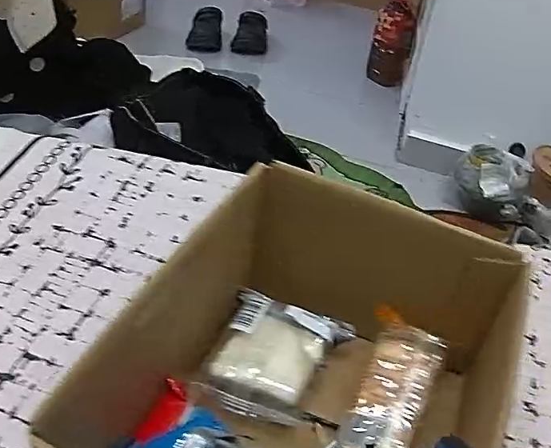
does the camera sit more than 3 metres from point 527,110 no
Which is farther out, point 164,307 or point 273,320? point 273,320
Camera distance of point 24,112? (Unit: m) 1.298 metres
Give me the depth of point 46,20. (Unit: m) 0.962 metres
How far off is point 404,7 from whoever took this picture? (Unit: m) 1.607 metres
Let me know the depth of point 77,121. (Unit: m) 1.150 metres
Quick check: how far is point 527,110 from point 164,307? (Unit: m) 1.245 metres
